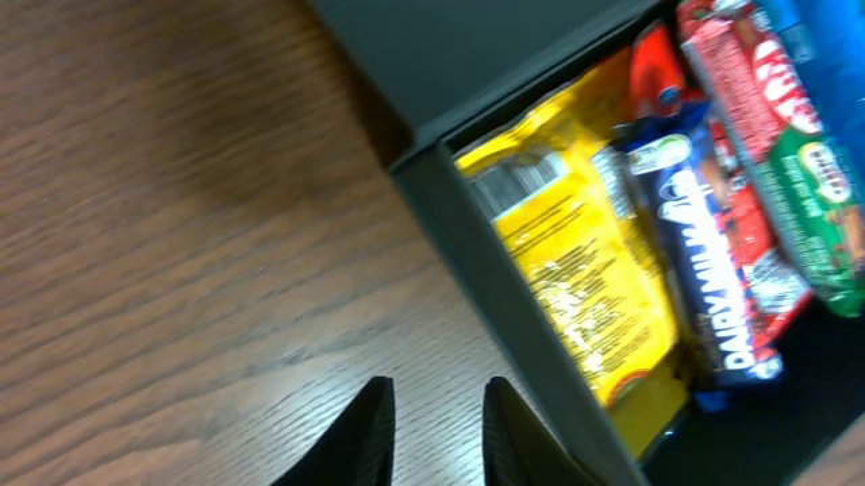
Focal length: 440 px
what sideways move puts the gripper in line with the packet near (803, 181)?
A. 5.4 in left B. 5.4 in right
Answer: B
Is the arm lined up on the barcode near (515, 180), give or take 0.7 in?
A. Yes B. No
Answer: B
Determine if the end effector, advanced 2 in along its pointing direction, would still be short of the barcode near (515, 180).
A. Yes B. No
Answer: A
To get the packet near (803, 181) straight ahead of the gripper, up or down in its camera view?
A. up B. down
Answer: A
If we only count the gripper's forward direction, how far is the packet near (803, 181) from the fingertips?
A. 25.7 in B. 6.6 in C. 3.4 in D. 13.1 in
Answer: C
